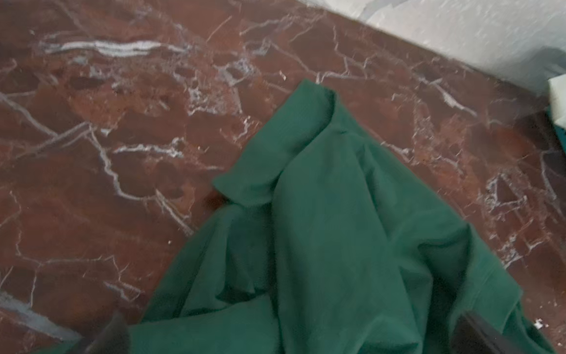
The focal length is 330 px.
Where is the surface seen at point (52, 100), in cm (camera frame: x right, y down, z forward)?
(-19.3, -6.1, 27.8)

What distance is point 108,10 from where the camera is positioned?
1.102ft

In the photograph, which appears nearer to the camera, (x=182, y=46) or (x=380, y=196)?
(x=380, y=196)

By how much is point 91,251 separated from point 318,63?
315 mm

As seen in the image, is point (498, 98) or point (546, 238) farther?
point (498, 98)

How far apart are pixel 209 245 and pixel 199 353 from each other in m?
0.06

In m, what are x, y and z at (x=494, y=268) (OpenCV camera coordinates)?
(0.171, 0.068, 0.269)

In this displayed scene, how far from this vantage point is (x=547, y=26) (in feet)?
1.79

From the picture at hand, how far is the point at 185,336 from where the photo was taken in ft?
0.72

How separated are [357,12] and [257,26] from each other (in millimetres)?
213

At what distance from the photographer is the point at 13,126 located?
0.847 feet

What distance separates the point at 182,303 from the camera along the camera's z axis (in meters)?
0.24

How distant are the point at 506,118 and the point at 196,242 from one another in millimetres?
533

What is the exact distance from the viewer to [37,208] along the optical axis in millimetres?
243

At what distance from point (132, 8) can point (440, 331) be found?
1.348 ft

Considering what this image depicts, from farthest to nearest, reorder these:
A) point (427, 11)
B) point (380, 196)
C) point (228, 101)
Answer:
point (427, 11), point (228, 101), point (380, 196)

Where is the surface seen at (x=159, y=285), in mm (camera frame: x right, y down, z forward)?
(-89, 72, 250)

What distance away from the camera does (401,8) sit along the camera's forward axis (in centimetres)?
52.2

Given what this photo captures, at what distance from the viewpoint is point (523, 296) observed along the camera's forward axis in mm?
378

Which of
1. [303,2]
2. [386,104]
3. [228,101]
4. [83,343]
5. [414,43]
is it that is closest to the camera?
[83,343]

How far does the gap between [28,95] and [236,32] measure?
218mm

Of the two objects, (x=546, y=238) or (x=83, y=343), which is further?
(x=546, y=238)

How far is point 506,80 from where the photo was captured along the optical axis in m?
0.59
